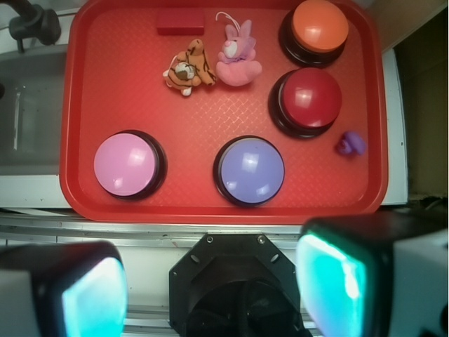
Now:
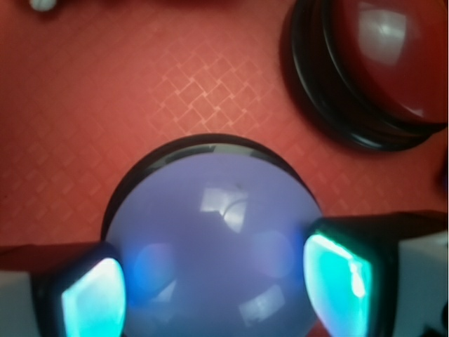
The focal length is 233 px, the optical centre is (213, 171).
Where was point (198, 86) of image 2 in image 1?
[240, 119]
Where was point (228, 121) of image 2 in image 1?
[251, 131]
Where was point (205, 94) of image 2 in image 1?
[242, 122]
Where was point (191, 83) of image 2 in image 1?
[238, 119]
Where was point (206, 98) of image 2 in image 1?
[243, 123]
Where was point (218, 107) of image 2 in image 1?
[247, 126]
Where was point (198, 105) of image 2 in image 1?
[241, 126]
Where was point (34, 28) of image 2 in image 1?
[181, 100]
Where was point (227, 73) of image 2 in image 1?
[250, 114]
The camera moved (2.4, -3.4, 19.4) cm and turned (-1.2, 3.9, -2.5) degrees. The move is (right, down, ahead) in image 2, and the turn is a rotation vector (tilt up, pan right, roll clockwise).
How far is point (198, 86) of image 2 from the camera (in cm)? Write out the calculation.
Same point in image 1: (240, 119)
Lens distortion: small
Corrected for the turn = (240, 119) rotated by (1.2, -3.9, 2.5) degrees = (226, 115)
Disparity in y = 115 - 86 = 29 px
Pixels from centre = 115 - 171 = -56 px
Depth = (focal length * move down - pixels from centre * move ahead) / disparity = (233 * (-3.4) - (-56) * 19.4) / 29 = (-792.2 - (-1086.4)) / 29 = 294.2 / 29 = 10.1 cm
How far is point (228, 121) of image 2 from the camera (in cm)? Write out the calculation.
Same point in image 1: (251, 131)
Lens distortion: small
Corrected for the turn = (251, 131) rotated by (1.2, -3.9, 2.5) degrees = (237, 128)
Disparity in x = 237 - 228 = 9 px, too small to triangulate
Estimated depth ≈ 9.8 cm
